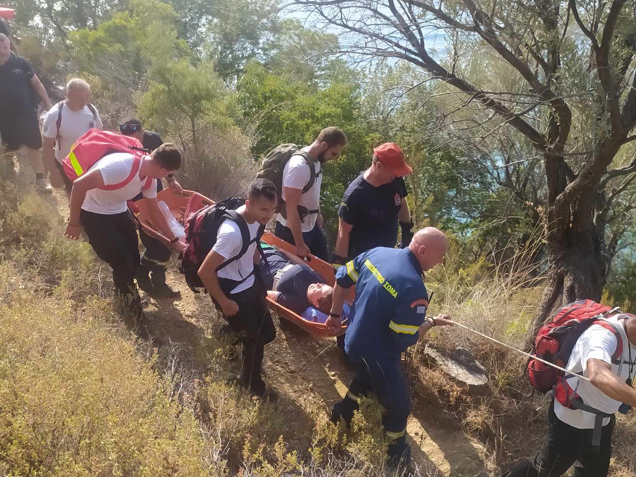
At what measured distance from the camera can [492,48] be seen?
225 inches

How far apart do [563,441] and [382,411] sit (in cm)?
96

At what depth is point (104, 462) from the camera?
6.81 ft

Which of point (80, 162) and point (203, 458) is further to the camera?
point (80, 162)

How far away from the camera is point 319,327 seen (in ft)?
10.5

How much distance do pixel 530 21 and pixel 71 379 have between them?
4.46m

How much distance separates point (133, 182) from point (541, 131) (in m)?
4.52

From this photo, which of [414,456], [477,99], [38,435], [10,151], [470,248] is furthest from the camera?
[470,248]

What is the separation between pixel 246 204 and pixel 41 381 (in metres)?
1.55

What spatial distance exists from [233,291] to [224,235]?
1.42 ft

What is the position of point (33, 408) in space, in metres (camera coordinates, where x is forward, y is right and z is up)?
(2.22, -1.33, -0.79)

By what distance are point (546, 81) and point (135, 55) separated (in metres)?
8.58

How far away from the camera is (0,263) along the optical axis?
3.76m

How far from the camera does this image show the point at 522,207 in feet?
32.0

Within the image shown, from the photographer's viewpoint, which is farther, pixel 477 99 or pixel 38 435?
pixel 477 99

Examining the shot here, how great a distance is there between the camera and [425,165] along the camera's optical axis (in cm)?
1014

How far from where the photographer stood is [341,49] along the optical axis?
4.56m

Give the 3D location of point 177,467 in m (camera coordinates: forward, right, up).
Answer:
(2.16, -0.63, -1.02)

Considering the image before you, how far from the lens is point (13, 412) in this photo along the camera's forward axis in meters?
2.28

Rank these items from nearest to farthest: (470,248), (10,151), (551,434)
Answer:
(551,434) → (10,151) → (470,248)

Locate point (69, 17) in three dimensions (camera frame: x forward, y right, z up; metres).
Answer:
(15.76, -7.93, 7.02)

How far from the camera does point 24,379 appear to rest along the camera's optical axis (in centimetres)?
234

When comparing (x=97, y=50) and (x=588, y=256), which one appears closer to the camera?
(x=588, y=256)
